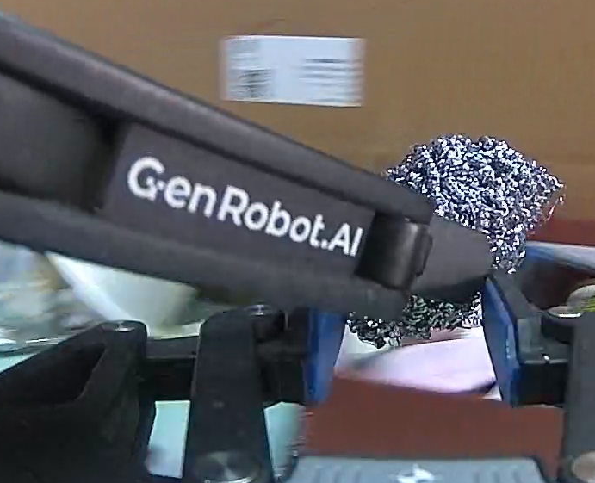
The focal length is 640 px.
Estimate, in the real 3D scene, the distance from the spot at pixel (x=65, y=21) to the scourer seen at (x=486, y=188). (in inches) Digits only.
14.9

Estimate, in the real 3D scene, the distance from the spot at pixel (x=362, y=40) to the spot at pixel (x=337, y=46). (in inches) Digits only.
0.6

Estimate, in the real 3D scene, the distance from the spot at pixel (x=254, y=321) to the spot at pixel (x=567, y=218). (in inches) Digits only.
12.6

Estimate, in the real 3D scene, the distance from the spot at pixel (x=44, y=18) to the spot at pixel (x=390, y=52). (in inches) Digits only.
10.1

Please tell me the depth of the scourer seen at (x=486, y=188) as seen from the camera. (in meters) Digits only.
0.136

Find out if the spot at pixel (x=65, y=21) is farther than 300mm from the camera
yes

